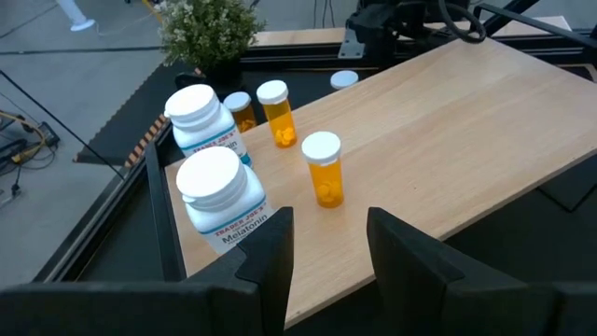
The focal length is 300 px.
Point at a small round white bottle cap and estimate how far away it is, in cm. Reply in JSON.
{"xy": [272, 90], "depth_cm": 26.0}
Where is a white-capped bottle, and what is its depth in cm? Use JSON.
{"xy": [203, 130], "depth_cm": 23.3}
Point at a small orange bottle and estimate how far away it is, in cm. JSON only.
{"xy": [320, 146], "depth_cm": 20.5}
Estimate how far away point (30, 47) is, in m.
3.329
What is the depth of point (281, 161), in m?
0.287
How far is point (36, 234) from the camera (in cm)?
157.3
